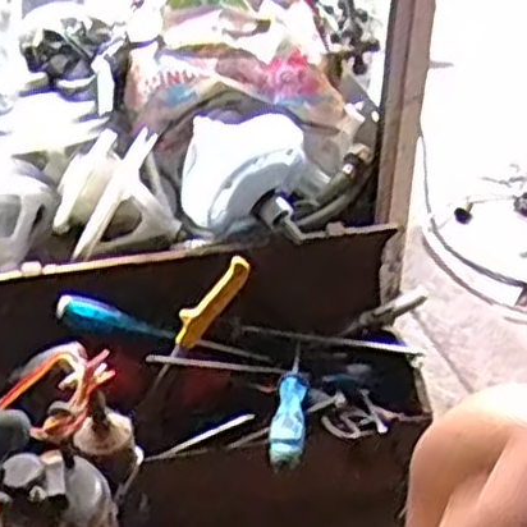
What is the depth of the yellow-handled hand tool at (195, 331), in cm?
90.5
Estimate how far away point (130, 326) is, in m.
0.93
